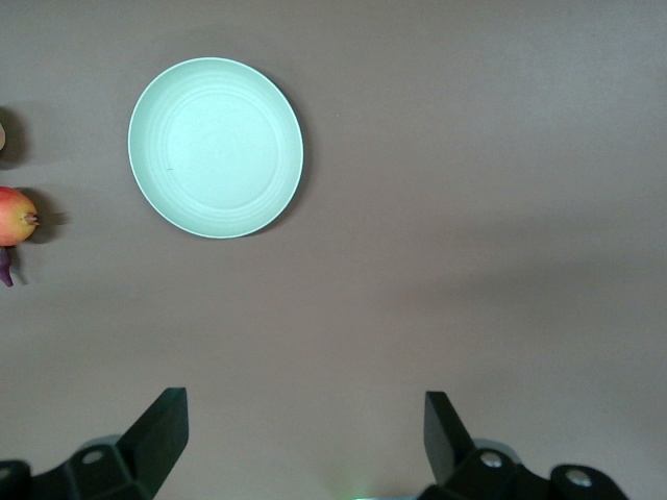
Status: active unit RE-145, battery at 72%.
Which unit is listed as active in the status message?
The active unit is RE-145.
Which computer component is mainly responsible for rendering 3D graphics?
The GPU (graphics processing unit)
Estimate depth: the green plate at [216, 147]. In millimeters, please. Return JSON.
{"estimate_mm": 534}
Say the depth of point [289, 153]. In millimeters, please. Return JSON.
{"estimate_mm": 529}
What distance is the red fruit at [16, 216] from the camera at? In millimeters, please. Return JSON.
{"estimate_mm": 512}
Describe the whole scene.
A pale mint-green plate sits empty on a plain grey surface. At the left edge, a red and yellow fruit is partly in view, along with a purple item and a sliver of a pale one. Two black gripper fingers reach in from the bottom of the picture.
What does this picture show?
It shows an empty light green plate on a grey surface, with a few partly visible items at the left edge and black gripper fingers at the bottom.
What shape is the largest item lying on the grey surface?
Round
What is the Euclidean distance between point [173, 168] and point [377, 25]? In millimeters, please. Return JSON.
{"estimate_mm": 323}
